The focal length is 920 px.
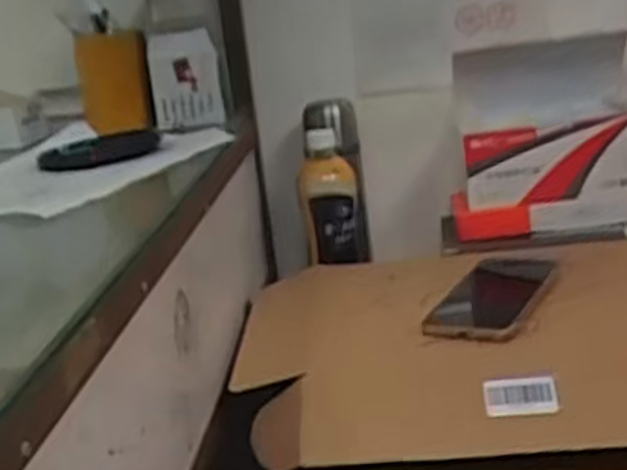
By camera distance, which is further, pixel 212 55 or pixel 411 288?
pixel 212 55

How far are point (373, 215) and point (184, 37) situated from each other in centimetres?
35.2

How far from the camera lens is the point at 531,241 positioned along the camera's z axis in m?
0.962

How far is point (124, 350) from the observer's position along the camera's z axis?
595 mm

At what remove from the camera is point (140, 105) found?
41.34 inches

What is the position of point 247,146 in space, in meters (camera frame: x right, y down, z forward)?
(-0.071, -0.094, 0.986)

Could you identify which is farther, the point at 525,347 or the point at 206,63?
the point at 206,63

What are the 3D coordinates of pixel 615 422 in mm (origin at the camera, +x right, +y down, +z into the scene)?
(259, 161, 800)

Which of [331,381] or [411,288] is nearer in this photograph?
[331,381]

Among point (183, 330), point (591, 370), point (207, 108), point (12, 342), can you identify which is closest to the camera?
point (183, 330)

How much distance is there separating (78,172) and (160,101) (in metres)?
0.223

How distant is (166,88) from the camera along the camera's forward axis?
3.358 ft

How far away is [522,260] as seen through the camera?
3.060ft

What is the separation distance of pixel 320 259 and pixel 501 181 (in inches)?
8.23

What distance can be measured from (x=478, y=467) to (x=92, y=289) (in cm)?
53.4

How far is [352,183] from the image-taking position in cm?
99.7

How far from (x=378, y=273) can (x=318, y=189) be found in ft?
0.407

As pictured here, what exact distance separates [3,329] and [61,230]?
0.383 metres

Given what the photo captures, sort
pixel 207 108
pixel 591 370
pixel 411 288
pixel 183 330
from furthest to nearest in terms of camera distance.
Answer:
pixel 207 108
pixel 411 288
pixel 591 370
pixel 183 330

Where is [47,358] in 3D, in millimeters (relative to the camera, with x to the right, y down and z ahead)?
(-128, 59, 439)

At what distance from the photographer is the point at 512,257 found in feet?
3.048

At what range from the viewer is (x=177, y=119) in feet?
3.326

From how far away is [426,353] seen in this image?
74.0 cm
